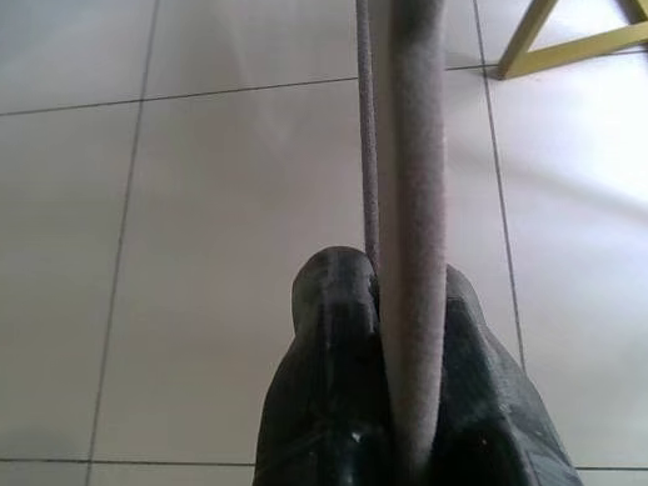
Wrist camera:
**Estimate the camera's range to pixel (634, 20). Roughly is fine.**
Roughly 74 centimetres from the viewpoint.

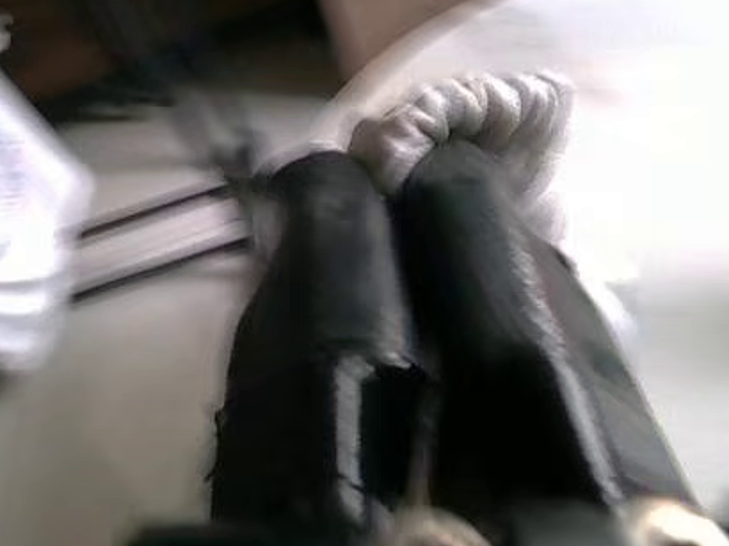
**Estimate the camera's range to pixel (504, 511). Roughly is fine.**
Roughly 9 centimetres from the viewpoint.

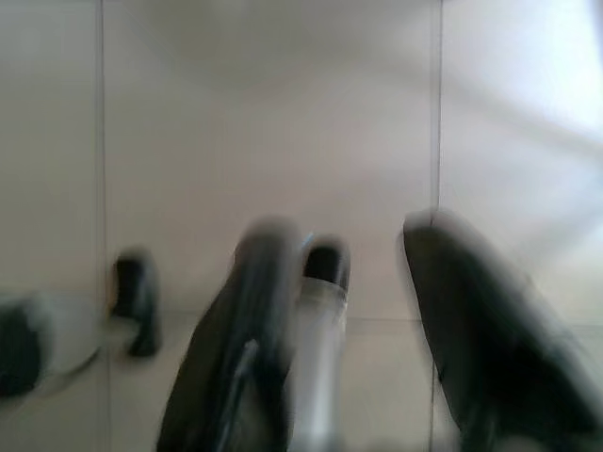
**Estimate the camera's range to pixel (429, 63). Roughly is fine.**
Roughly 57 centimetres from the viewpoint.

